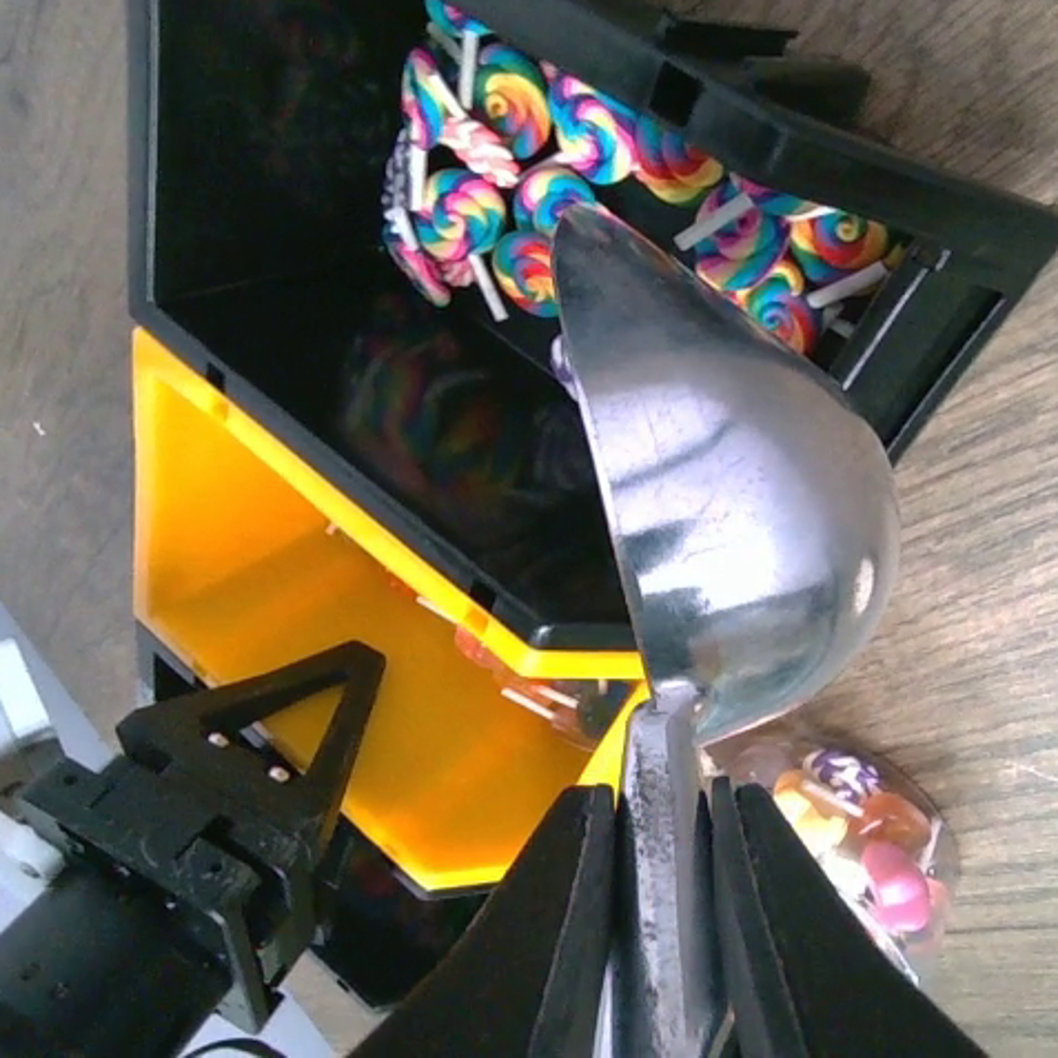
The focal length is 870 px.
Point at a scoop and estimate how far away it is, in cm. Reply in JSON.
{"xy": [744, 475], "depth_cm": 10.1}
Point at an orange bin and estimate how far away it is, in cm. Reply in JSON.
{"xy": [260, 564], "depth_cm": 30.3}
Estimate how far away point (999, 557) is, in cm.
21.1
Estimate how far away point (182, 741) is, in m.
0.24
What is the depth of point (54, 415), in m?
0.44
